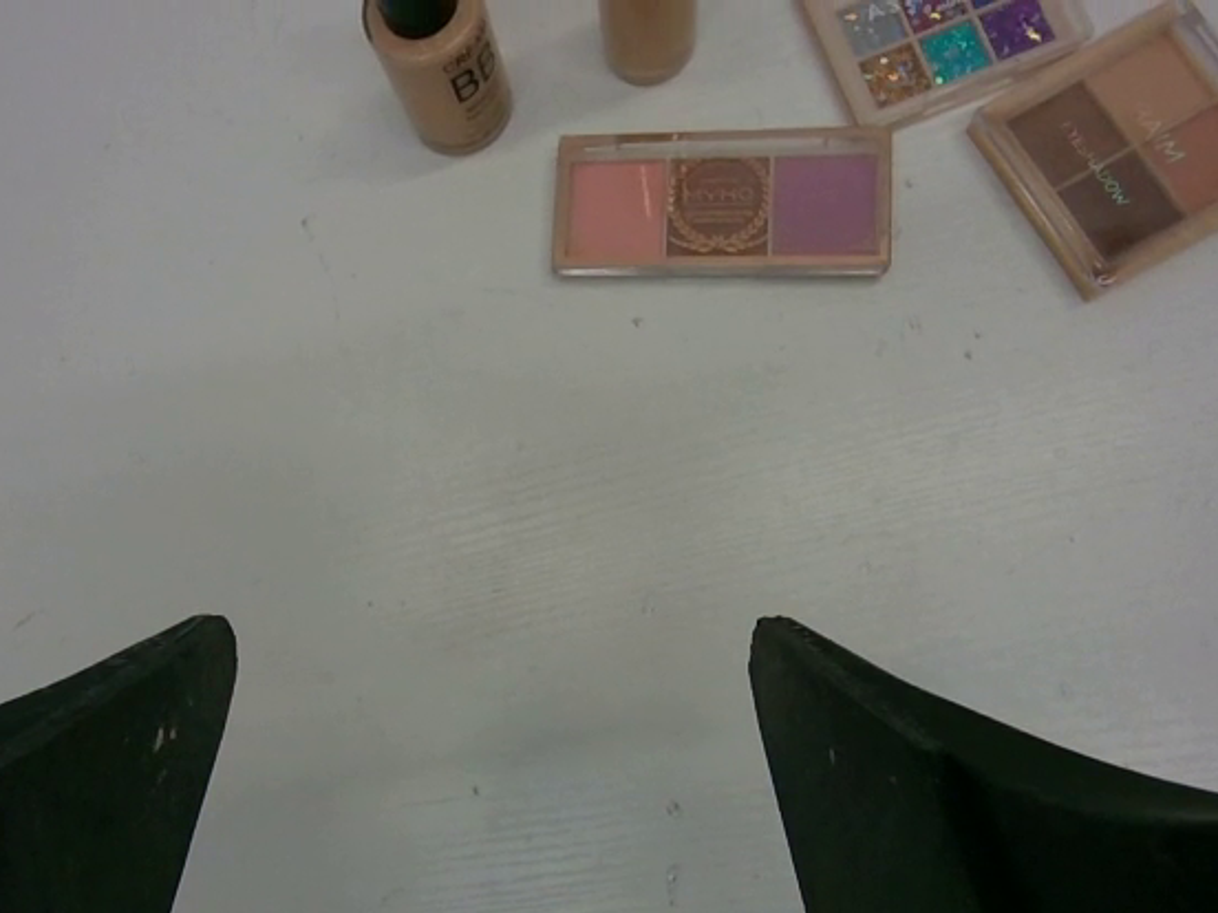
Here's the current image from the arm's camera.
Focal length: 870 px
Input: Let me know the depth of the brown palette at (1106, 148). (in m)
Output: 0.256 m.
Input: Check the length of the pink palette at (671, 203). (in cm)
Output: 10.4 cm.
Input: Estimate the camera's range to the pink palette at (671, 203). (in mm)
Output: 276 mm.
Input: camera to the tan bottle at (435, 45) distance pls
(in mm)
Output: 246 mm.
